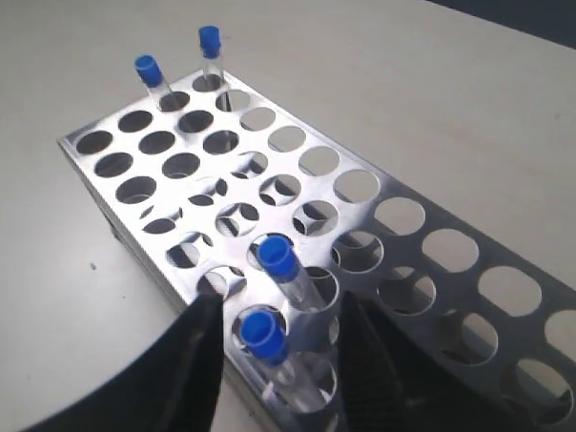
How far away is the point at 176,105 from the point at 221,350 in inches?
7.97

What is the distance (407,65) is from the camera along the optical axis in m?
0.440

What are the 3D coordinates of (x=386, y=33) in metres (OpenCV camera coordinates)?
(0.102, -0.188, 0.482)

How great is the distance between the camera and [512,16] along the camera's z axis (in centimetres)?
52.0

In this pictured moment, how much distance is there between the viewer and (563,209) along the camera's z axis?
1.011 feet

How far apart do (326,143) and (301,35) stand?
30.0 centimetres

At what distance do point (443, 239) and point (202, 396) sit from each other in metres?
0.237

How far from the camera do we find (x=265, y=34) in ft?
1.670

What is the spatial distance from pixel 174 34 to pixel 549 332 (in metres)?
0.467

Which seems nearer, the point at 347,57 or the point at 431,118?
the point at 431,118

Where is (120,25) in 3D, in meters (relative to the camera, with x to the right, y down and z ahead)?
(-0.202, -0.230, 0.563)

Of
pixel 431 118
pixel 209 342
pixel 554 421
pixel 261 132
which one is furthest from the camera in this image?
pixel 431 118

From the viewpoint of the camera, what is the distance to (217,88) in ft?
0.947

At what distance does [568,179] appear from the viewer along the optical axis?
0.325m

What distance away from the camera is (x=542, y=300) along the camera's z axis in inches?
6.82

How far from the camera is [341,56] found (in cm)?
46.2

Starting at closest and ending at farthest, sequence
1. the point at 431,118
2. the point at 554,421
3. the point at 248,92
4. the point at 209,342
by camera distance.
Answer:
the point at 209,342, the point at 554,421, the point at 248,92, the point at 431,118

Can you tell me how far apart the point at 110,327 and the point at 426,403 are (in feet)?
0.820

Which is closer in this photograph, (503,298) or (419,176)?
(503,298)

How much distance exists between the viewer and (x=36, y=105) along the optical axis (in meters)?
0.460

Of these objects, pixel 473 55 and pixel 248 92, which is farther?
pixel 473 55

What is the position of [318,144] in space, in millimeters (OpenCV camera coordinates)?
(16, -37, 244)

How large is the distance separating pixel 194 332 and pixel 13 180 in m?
0.360
